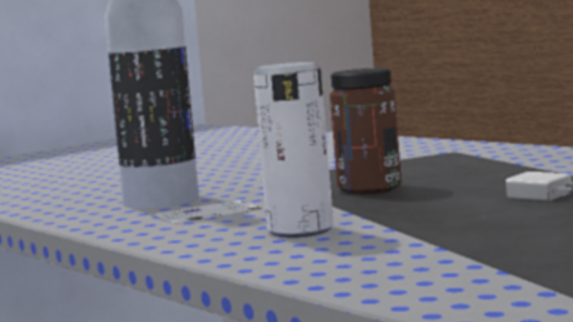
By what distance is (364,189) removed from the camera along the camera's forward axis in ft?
3.175

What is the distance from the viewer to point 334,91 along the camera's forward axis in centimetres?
97.5

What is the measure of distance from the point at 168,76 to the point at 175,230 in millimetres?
168

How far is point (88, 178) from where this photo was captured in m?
1.196

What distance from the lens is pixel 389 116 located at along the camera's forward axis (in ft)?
3.170

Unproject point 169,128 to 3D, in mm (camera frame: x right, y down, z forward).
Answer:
(-110, -31, 979)

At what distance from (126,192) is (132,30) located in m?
0.157

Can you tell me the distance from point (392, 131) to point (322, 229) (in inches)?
7.12

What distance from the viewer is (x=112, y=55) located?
980 mm

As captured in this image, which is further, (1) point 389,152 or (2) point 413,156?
(2) point 413,156

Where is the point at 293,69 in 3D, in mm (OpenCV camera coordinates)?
(5, -71, 800)

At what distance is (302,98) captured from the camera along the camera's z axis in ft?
2.635

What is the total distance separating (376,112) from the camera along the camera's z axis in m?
0.958

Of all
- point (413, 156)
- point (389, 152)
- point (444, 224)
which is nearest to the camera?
point (444, 224)

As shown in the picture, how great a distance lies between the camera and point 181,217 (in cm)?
93.0

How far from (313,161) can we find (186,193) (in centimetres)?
22.0
